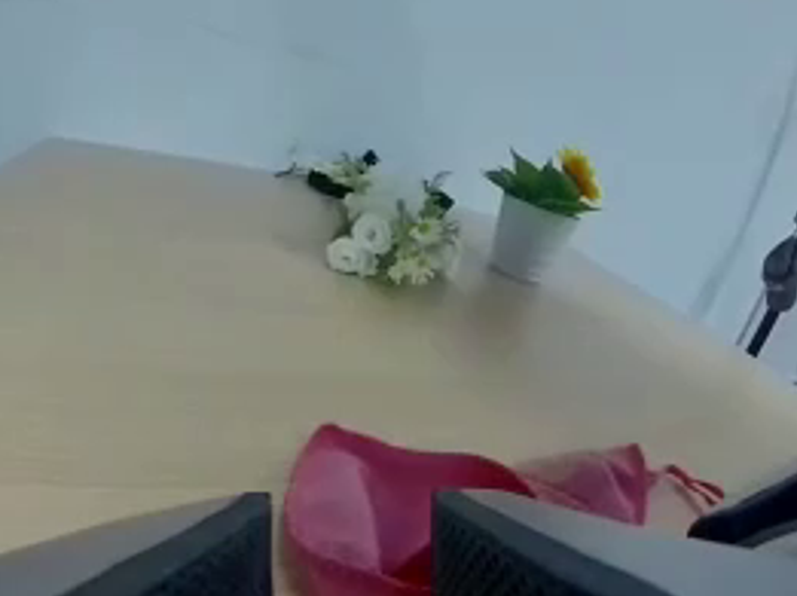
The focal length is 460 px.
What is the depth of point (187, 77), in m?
0.694
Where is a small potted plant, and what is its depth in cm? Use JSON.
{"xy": [548, 200], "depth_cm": 51.8}
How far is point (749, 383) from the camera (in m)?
0.431
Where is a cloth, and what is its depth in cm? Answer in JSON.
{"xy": [355, 496], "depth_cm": 17.7}
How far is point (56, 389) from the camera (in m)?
0.197
